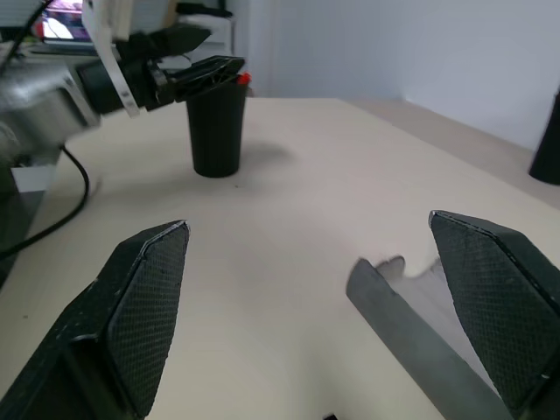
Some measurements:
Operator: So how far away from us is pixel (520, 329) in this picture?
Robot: approx. 6.5 cm
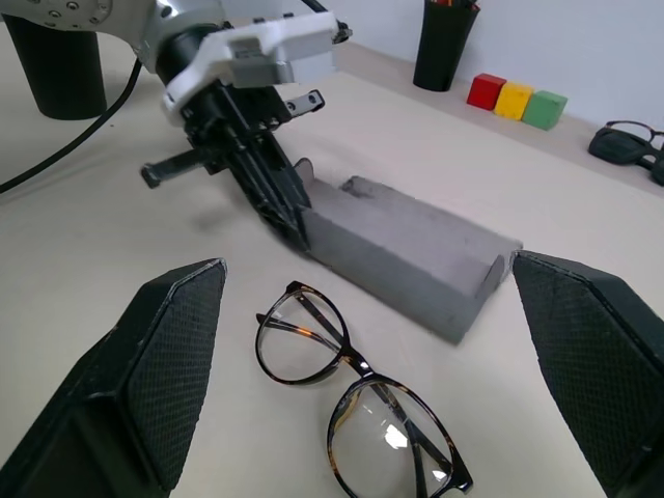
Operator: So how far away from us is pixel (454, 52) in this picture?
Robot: approx. 55.9 cm
